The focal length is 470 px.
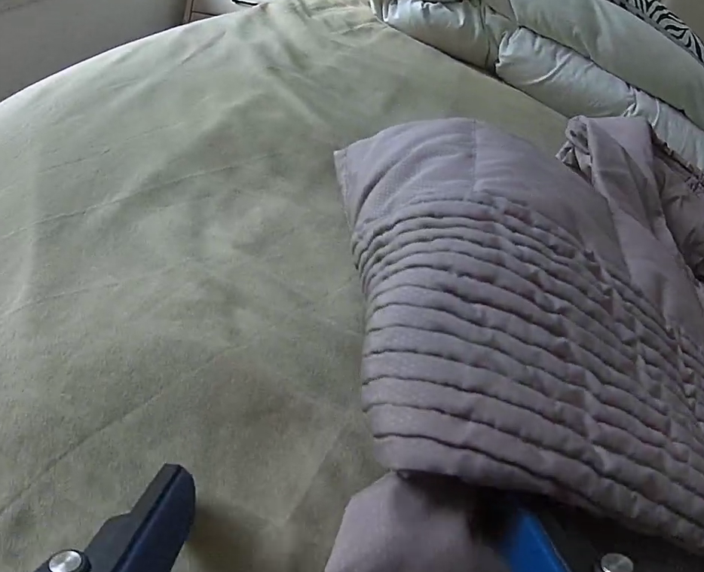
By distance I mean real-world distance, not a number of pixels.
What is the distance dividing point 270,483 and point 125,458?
0.043 metres

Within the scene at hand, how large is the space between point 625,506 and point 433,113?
395mm

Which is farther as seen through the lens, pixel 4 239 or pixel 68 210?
pixel 68 210

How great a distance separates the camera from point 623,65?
0.625m

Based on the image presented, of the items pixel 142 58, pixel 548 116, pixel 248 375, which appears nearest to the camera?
pixel 248 375

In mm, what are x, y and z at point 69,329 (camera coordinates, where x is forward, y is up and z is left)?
(134, -12, 95)

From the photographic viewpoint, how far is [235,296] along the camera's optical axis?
0.554ft

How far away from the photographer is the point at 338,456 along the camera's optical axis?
135 mm

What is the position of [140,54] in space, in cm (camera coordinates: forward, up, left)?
(33.0, 20.4, 17.7)

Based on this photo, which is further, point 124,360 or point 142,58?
point 142,58

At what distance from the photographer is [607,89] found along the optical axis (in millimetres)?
646

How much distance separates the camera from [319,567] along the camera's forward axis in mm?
106

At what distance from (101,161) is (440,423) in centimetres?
20.8

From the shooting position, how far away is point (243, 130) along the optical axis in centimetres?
25.9

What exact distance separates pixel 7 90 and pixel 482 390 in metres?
1.224

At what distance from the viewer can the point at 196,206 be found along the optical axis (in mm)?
200

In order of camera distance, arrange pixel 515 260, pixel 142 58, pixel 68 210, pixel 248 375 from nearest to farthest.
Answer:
pixel 515 260
pixel 248 375
pixel 68 210
pixel 142 58

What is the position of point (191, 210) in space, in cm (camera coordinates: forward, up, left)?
(19.8, 3.5, 7.2)

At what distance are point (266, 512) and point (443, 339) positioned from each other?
68 mm

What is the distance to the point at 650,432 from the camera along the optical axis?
0.093 m

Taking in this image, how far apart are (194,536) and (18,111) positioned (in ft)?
0.927

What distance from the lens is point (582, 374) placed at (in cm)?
10.1

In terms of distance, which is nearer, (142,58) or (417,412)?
(417,412)
